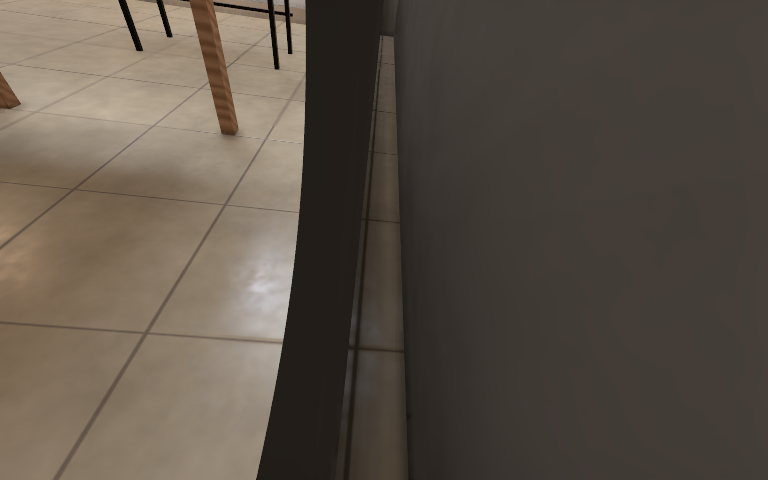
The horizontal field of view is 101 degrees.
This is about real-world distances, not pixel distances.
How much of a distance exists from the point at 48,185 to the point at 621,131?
1565mm

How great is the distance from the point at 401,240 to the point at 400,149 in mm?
528

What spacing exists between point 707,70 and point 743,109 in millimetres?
26

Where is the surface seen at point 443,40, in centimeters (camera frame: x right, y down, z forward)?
(12.9, -43.2, 69.0)

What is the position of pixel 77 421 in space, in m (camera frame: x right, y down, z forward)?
(-0.592, 0.351, 0.615)

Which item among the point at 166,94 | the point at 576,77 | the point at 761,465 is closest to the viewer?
the point at 761,465

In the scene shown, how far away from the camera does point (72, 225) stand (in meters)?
0.967

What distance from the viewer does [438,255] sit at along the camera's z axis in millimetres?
550

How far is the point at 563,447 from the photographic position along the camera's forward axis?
0.196 meters

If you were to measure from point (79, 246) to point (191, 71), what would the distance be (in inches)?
60.35

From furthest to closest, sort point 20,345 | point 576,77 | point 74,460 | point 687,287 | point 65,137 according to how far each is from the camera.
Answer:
1. point 65,137
2. point 20,345
3. point 74,460
4. point 576,77
5. point 687,287

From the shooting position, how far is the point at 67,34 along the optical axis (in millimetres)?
2183

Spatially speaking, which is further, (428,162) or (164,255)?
(164,255)

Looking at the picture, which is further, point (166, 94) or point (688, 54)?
point (166, 94)

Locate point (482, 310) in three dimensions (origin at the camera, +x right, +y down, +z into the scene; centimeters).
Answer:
(10.5, 7.5, 33.9)

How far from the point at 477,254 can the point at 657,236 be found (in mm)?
223

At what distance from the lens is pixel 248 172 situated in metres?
1.275

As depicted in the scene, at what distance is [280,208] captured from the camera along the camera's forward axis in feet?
3.741

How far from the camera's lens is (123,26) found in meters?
2.467

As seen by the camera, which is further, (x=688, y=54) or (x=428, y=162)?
(x=428, y=162)

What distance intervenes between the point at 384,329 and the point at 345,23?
0.847 m

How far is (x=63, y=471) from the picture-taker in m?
0.560

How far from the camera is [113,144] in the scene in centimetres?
130.2
